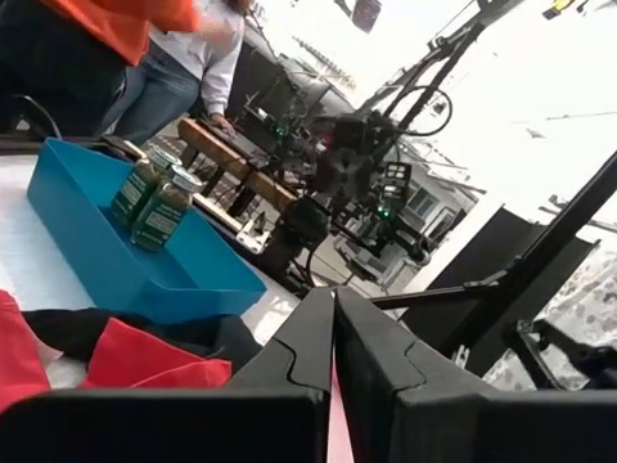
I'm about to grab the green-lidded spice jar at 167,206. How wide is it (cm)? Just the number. 4.7
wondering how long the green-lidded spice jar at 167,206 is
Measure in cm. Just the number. 11.4
